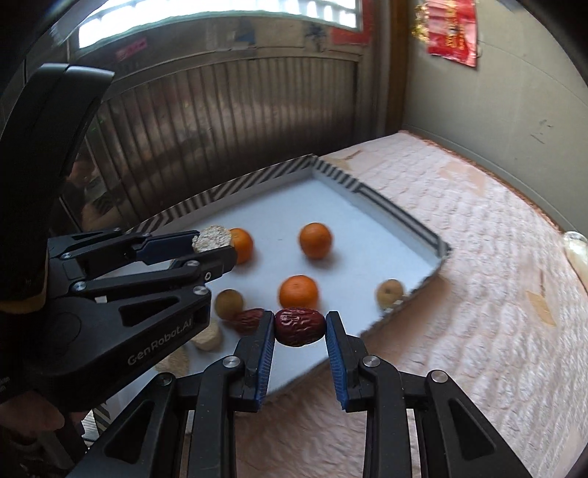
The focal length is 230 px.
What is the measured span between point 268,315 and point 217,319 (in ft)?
0.271

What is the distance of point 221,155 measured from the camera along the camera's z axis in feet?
1.188

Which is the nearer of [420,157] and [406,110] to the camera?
[420,157]

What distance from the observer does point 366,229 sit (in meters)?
0.237

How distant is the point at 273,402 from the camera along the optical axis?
133 mm

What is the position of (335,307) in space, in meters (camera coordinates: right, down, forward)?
(0.032, 0.037, 0.179)

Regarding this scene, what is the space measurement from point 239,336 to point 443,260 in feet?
0.582

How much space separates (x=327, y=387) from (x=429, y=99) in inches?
31.94

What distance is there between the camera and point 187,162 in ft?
1.062

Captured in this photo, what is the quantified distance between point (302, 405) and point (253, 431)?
39 mm

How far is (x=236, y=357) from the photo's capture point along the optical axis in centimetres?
7.8

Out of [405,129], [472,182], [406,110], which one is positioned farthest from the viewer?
[405,129]

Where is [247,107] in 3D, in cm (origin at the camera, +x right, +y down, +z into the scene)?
(-8.7, -27.6, 33.4)

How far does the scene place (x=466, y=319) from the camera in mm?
160

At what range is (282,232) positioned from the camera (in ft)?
0.783

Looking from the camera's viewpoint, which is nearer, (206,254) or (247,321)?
(206,254)

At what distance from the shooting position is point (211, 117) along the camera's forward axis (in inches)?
11.95
